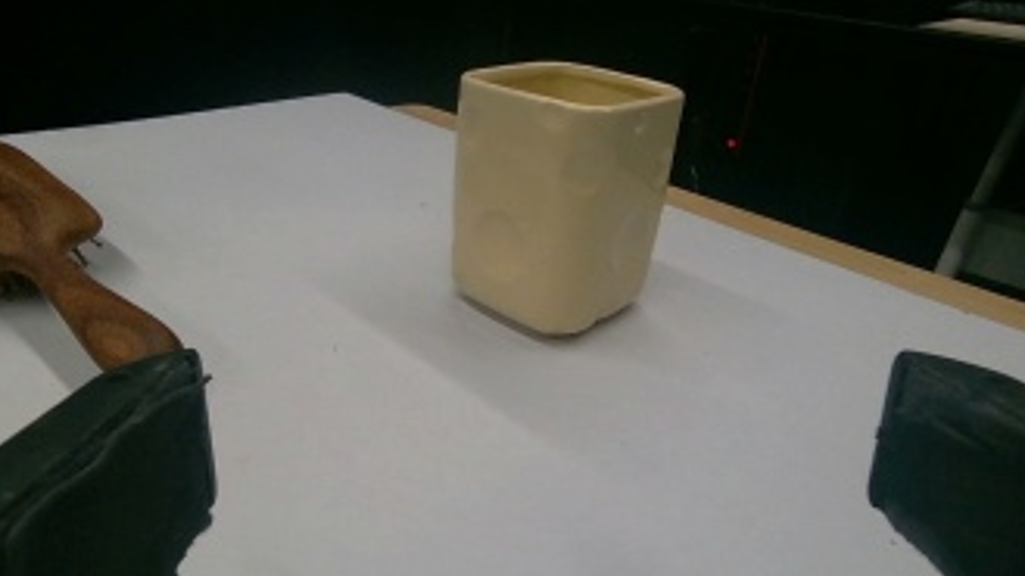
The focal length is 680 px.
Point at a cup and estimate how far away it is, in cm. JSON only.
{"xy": [568, 126], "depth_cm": 26.4}
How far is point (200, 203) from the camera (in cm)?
43.5
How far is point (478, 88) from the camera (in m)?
0.286
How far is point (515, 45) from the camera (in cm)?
150.4
